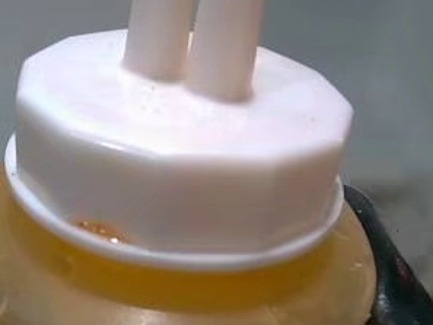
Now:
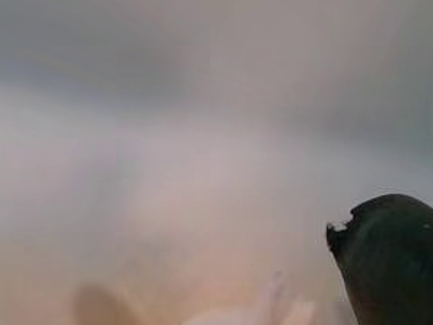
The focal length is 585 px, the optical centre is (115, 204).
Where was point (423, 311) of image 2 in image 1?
on the gripper
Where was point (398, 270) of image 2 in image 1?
on the gripper
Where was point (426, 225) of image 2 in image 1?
on the gripper
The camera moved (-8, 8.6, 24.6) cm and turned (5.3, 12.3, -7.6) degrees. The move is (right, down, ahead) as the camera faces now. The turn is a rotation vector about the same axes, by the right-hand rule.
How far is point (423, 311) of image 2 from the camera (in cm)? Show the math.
Match in image 1: it moves with the camera, so can't triangulate
Depth by eye ≈ 7.5 cm
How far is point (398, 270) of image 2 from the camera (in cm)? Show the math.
Match in image 1: it moves with the camera, so can't triangulate
Depth by eye ≈ 8.2 cm
